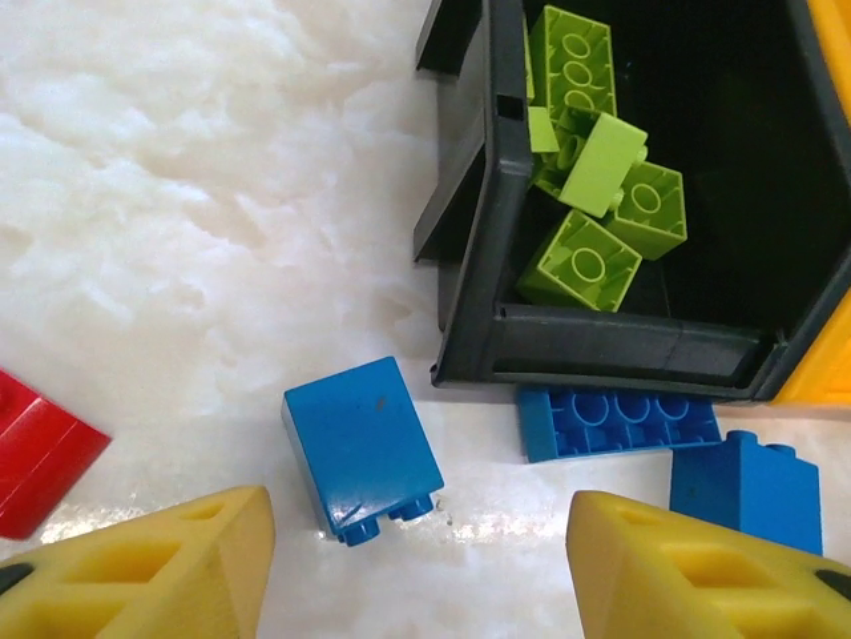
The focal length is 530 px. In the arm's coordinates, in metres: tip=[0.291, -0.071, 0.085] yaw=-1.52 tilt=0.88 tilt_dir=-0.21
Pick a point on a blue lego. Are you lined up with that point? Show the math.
Blue lego: at (359, 439)
Going straight down, the gripper lands at: (371, 520)
Gap right in the picture ≈ -0.004 m
Gap up in the picture ≈ 0.019 m
Picture right, in the arm's axes = (cos(yaw), sin(yaw)) = (cos(-1.52), sin(-1.52)) = (0.051, -0.999)
Picture up, in the arm's axes = (-sin(yaw), cos(yaw)) = (0.999, 0.051)
Move = gap right × picture right + gap up × picture up = -0.004 × (0.051, -0.999) + 0.019 × (0.999, 0.051) = (0.019, 0.005) m
Target = tip + move = (0.291, -0.071) + (0.019, 0.005) = (0.310, -0.066) m
Distance to move = √(0.019² + 0.005²) = 0.01965 m
Lined up (within 0.02 m)? 0.01965 < 0.02, so yes
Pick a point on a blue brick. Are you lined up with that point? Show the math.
Blue brick: at (563, 422)
Going straight down, the gripper lands at: (371, 520)
Gap right in the picture ≈ 0.066 m
Gap up in the picture ≈ 0.032 m
Picture right, in the arm's axes = (cos(yaw), sin(yaw)) = (cos(-1.52), sin(-1.52)) = (0.051, -0.999)
Picture up, in the arm's axes = (-sin(yaw), cos(yaw)) = (0.999, 0.051)
Move = gap right × picture right + gap up × picture up = 0.066 × (0.051, -0.999) + 0.032 × (0.999, 0.051) = (0.035, -0.064) m
Target = tip + move = (0.291, -0.071) + (0.035, -0.064) = (0.326, -0.135) m
Distance to move = √(0.035² + (-0.064)²) = 0.073 m
Lined up (within 0.02 m)? 0.073 ≥ 0.02, so no
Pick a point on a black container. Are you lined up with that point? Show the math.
Black container: at (725, 79)
Going straight down, the gripper lands at: (371, 520)
Gap right in the picture ≈ 0.125 m
Gap up in the picture ≈ 0.159 m
Picture right, in the arm's axes = (cos(yaw), sin(yaw)) = (cos(-1.52), sin(-1.52)) = (0.051, -0.999)
Picture up, in the arm's axes = (-sin(yaw), cos(yaw)) = (0.999, 0.051)
Move = gap right × picture right + gap up × picture up = 0.125 × (0.051, -0.999) + 0.159 × (0.999, 0.051) = (0.165, -0.117) m
Target = tip + move = (0.291, -0.071) + (0.165, -0.117) = (0.456, -0.188) m
Distance to move = √(0.165² + (-0.117)²) = 0.202 m
Lined up (within 0.02 m)? 0.202 ≥ 0.02, so no
